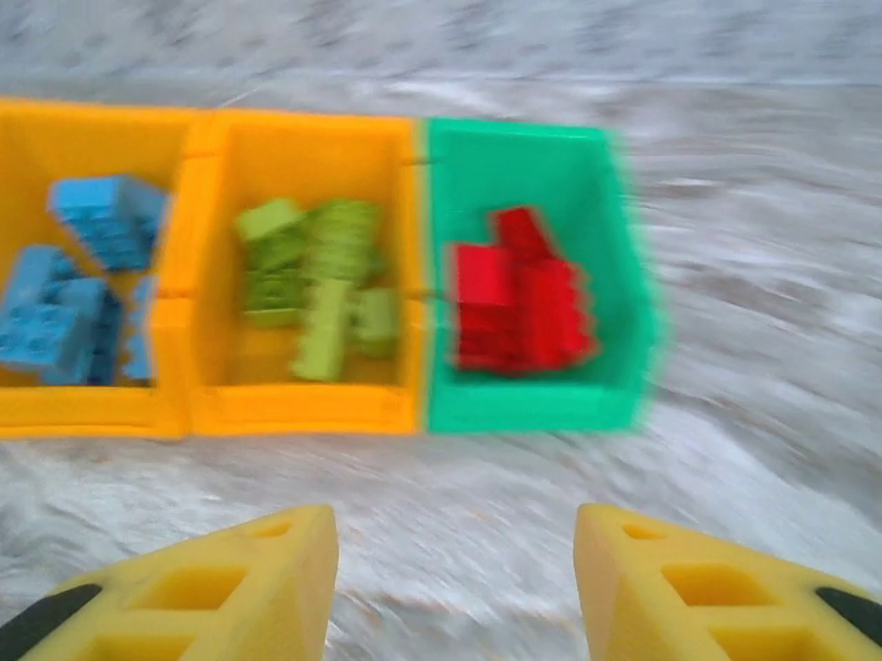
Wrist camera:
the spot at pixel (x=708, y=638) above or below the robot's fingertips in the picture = below
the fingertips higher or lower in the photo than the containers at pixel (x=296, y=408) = lower
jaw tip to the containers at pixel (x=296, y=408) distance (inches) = 8.0
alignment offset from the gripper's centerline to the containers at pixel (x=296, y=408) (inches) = left 3.2; down 3.3
